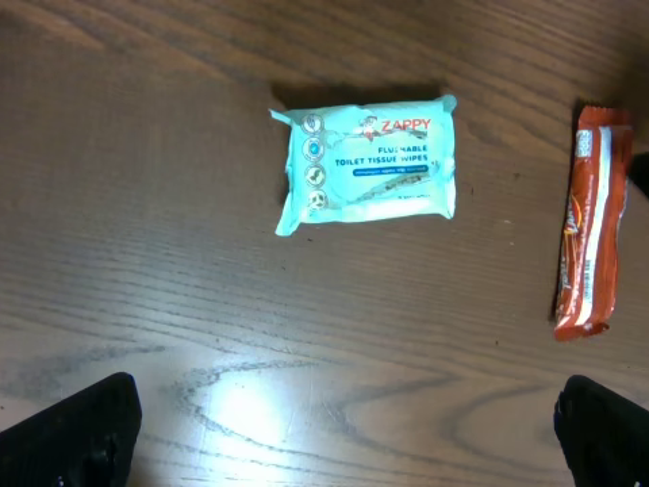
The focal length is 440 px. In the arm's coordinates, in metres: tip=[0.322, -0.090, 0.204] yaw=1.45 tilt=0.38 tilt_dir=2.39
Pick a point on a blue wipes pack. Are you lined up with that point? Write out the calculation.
Blue wipes pack: pixel (371, 168)
Where the gripper would land: (271, 248)
Offset right in the picture ~ 0.061 m
Offset up in the picture ~ 0.054 m
Picture right, in the arm's axes = (cos(yaw), sin(yaw)) = (cos(1.45), sin(1.45)) = (0.121, 0.993)
Picture up, in the arm's axes = (-sin(yaw), cos(yaw)) = (-0.993, 0.121)
Move = offset right * picture right + offset up * picture up = 0.061 * (0.121, 0.993) + 0.054 * (-0.993, 0.121) = (-0.046, 0.067) m
New position = tip + move = (0.322, -0.090) + (-0.046, 0.067) = (0.276, -0.023) m
Length of the move = sqrt((-0.046)**2 + 0.067**2) = 0.081 m
Lined up (within 0.02 m)? 0.081 >= 0.02, so no
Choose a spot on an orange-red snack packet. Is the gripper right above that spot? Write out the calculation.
Orange-red snack packet: pixel (605, 134)
Where the gripper would land: (271, 248)
Offset right in the picture ~ 0.255 m
Offset up in the picture ~ 0.083 m
Picture right, in the arm's axes = (cos(yaw), sin(yaw)) = (cos(1.45), sin(1.45)) = (0.121, 0.993)
Picture up, in the arm's axes = (-sin(yaw), cos(yaw)) = (-0.993, 0.121)
Move = offset right * picture right + offset up * picture up = 0.255 * (0.121, 0.993) + 0.083 * (-0.993, 0.121) = (-0.052, 0.263) m
New position = tip + move = (0.322, -0.090) + (-0.052, 0.263) = (0.270, 0.173) m
Length of the move = sqrt((-0.052)**2 + 0.263**2) = 0.268 m
Lined up (within 0.02 m)? 0.268 >= 0.02, so no
